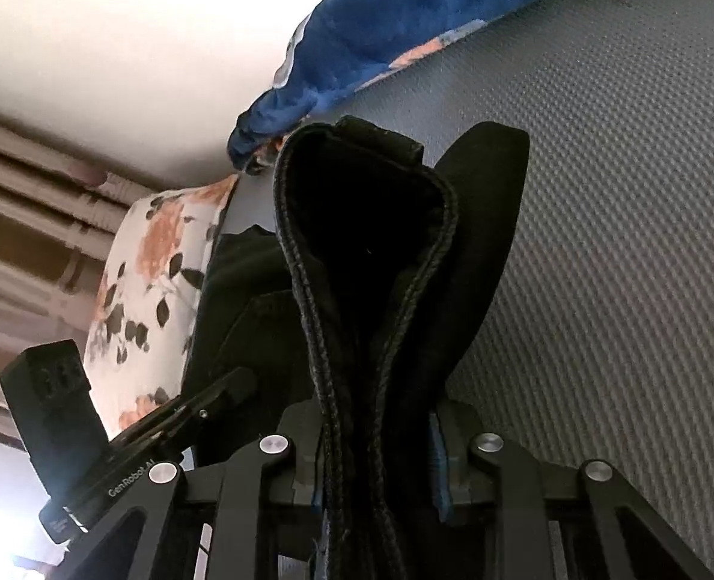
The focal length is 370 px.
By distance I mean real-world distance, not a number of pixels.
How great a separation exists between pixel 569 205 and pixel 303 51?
0.318 metres

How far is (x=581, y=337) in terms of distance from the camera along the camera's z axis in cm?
14.8

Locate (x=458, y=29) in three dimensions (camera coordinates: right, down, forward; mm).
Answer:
(86, -227, 255)

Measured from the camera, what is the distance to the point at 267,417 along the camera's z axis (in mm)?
210

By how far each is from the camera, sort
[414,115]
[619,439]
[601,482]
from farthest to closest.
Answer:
[414,115]
[619,439]
[601,482]

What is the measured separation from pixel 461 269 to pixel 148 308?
2.355ft

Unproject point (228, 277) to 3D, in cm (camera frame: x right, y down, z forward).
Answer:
(-8.0, -0.7, 22.2)

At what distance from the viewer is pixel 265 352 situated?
21.6 cm

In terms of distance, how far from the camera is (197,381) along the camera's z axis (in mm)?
209

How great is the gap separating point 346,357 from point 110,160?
44.37 inches

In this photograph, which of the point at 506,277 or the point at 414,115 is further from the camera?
the point at 414,115

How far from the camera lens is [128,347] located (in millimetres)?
659

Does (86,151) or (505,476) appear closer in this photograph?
(505,476)

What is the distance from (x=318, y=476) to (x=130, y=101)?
81.8 centimetres

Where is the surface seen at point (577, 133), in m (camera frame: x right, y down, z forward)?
(0.126, -0.090, 0.172)

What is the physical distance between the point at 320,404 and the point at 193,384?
0.487 feet

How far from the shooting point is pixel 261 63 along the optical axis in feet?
1.526

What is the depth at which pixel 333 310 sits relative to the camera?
0.309 feet

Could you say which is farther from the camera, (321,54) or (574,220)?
(321,54)

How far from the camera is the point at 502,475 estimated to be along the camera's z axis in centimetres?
6.7

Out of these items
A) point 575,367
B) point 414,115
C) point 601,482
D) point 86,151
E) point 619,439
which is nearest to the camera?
point 601,482

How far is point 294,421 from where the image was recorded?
9.1cm

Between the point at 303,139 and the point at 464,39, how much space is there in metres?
0.287
